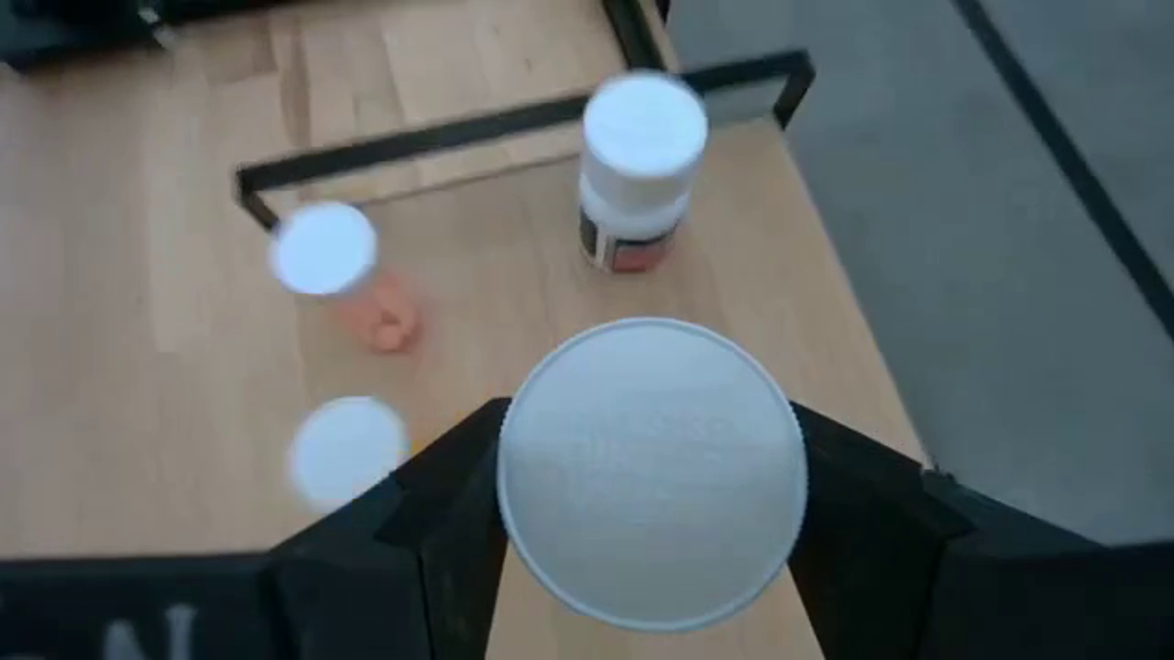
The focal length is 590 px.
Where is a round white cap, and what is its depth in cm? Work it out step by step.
Pixel: (349, 450)
Edge pixels: (292, 483), (395, 414)
Size in the image = √((395 − 292)² + (483 − 414)²) = 124 px
Real size ≈ 2.8 cm
Distance from the camera = focal length × real size ÷ size in the image = 590 × 2.8 ÷ 124 = 13.3 cm
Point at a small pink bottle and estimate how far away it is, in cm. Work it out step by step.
Pixel: (323, 250)
Edge pixels: (328, 306), (377, 240)
Size in the image = √((377 − 328)² + (306 − 240)²) = 82 px
Real size ≈ 2.1 cm
Distance from the camera = focal length × real size ÷ size in the image = 590 × 2.1 ÷ 82 = 15.1 cm
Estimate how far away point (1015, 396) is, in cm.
107.4
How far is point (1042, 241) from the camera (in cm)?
117.5
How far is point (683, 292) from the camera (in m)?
0.22
